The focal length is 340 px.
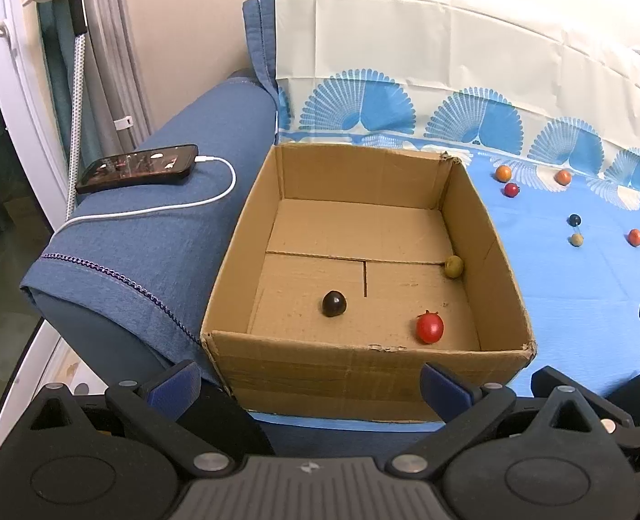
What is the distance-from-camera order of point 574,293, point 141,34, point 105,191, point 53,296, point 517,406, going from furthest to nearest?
point 141,34 → point 574,293 → point 105,191 → point 53,296 → point 517,406

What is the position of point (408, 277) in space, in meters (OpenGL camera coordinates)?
(0.115, -0.022, -0.432)

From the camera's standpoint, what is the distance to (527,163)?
0.716 m

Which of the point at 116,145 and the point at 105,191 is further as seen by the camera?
the point at 116,145

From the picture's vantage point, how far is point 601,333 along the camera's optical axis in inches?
14.69

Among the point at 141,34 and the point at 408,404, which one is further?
the point at 141,34

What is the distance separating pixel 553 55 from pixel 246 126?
77.3 cm

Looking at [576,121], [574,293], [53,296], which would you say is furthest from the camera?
[576,121]

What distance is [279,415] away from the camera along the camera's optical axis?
32.8 centimetres

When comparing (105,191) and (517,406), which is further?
(105,191)

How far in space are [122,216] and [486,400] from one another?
34.9 cm

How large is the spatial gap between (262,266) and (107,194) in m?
0.220

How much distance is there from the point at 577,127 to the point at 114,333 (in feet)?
3.461

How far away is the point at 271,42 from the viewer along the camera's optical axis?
25.98 inches

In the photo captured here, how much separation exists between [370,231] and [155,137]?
365 mm

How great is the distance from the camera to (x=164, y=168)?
0.356m

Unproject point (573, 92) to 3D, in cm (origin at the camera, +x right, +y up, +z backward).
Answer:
(66.5, 45.2, -61.7)

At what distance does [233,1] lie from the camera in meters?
0.717

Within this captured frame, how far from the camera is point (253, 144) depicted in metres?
0.546

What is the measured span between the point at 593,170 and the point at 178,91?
128.0 centimetres

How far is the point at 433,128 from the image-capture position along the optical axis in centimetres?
73.4

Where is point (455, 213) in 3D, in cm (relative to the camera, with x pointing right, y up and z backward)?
(19.9, 7.0, -46.5)

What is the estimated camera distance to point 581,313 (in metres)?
0.405
